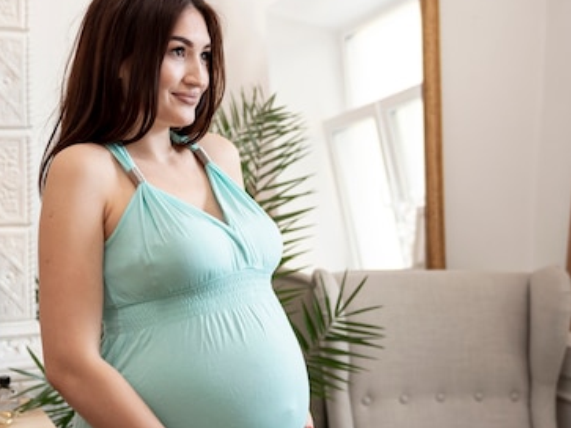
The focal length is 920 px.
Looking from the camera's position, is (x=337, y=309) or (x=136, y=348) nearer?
(x=136, y=348)

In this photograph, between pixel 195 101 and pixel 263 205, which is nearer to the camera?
pixel 195 101

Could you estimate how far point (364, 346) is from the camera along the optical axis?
2.64 m

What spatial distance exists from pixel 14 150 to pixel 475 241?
1.60 metres

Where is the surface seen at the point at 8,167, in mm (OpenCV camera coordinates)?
(-734, -123, 2473)

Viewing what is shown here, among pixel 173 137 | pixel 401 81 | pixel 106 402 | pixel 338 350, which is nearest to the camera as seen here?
pixel 106 402

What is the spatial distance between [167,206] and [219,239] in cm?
9

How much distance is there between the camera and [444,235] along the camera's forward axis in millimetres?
3168

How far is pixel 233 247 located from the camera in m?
1.42

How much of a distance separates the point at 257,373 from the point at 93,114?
465 millimetres

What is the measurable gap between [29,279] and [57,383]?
123 cm

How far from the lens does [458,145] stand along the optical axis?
3.20m

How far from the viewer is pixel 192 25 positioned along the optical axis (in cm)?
145

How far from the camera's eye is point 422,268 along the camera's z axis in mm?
3118

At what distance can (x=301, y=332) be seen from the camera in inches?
105

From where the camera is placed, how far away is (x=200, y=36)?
1460 mm

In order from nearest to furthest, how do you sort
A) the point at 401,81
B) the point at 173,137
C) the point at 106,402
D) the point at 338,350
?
the point at 106,402, the point at 173,137, the point at 338,350, the point at 401,81

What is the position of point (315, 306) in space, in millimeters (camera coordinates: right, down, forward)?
(86, 264, 2643)

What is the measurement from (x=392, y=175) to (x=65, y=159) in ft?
6.17

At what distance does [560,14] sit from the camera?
320 centimetres

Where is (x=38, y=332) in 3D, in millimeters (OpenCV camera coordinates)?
(-667, 321, 2510)

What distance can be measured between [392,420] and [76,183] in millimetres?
1536

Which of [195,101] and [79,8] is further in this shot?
[79,8]
